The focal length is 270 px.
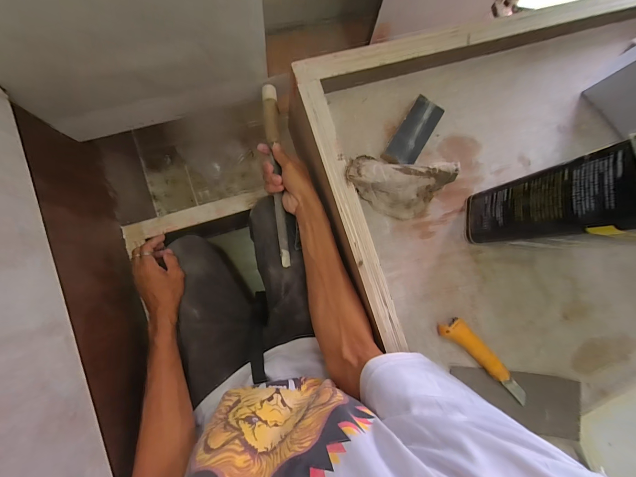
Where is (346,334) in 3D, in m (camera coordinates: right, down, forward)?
(0.041, 0.137, 0.390)

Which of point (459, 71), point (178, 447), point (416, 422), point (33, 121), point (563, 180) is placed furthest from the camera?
point (459, 71)

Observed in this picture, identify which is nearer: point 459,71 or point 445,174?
point 445,174

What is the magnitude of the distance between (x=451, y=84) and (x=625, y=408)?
2.092ft

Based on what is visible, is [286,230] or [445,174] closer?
[445,174]

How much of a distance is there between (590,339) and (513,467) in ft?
1.500

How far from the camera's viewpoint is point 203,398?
0.444 metres

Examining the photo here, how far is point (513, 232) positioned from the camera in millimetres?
372

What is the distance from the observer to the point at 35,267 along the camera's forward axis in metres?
0.308

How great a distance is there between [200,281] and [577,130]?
75.7 centimetres

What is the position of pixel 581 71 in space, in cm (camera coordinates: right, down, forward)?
(51.6, -32.7, 53.7)

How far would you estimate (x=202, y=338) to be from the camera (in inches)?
18.38

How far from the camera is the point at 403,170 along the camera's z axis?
0.405 metres

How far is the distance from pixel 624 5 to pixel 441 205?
503mm

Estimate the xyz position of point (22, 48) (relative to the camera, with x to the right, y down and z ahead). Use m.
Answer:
(-0.387, -0.248, 0.359)

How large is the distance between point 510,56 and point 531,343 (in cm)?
50.7

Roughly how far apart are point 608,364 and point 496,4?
0.920m

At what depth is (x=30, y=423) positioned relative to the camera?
0.251m

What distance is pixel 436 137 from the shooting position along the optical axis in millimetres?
480

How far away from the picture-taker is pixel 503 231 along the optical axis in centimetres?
38.6

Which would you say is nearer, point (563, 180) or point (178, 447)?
point (563, 180)

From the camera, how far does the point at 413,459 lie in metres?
0.195

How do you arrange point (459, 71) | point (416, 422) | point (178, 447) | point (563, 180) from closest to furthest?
point (416, 422), point (563, 180), point (178, 447), point (459, 71)
